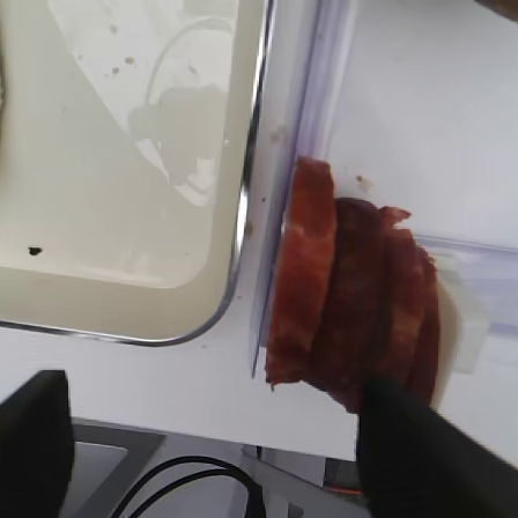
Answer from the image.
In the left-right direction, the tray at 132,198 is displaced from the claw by 2.9 centimetres to the left.
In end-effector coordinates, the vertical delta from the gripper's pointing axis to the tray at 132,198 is 2.0 centimetres up.
